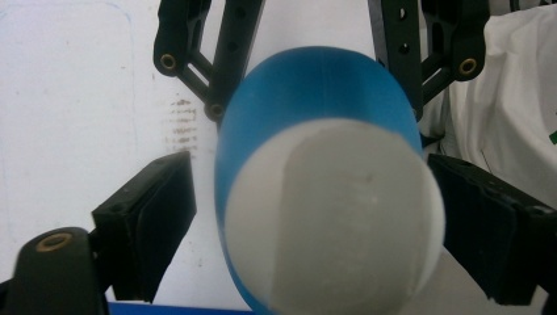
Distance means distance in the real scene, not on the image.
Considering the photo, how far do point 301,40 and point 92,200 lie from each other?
1.066 ft

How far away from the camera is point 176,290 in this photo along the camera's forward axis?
362 mm

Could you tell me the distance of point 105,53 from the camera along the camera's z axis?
0.342 meters

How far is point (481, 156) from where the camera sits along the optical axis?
0.389 meters

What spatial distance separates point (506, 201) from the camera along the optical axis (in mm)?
76

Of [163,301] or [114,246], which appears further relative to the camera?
[163,301]

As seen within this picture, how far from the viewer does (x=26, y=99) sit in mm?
353

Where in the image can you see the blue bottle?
(314,118)

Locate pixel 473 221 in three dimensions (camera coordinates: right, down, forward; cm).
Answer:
(5.8, 1.9, 8.5)

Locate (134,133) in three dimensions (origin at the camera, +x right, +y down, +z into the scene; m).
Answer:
(-0.177, -0.030, 0.348)

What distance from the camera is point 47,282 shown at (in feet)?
0.198

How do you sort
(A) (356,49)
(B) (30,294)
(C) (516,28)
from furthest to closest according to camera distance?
1. (C) (516,28)
2. (A) (356,49)
3. (B) (30,294)

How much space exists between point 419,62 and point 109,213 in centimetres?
9.4

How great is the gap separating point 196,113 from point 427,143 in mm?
393

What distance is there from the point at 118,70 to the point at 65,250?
0.333m

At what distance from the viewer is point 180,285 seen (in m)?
0.361

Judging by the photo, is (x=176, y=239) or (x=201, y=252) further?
(x=201, y=252)

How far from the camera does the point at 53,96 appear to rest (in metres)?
0.351
